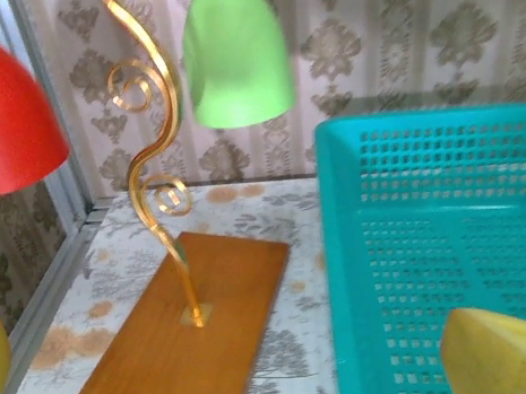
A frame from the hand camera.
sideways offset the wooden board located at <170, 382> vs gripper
Left 3.6 centimeters

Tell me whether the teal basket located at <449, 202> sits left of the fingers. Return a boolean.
False

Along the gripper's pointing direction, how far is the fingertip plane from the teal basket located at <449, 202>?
33.8 centimeters

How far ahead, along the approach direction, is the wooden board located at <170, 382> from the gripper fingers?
15.9 centimeters

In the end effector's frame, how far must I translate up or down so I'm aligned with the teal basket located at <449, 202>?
Down 15.9 centimeters

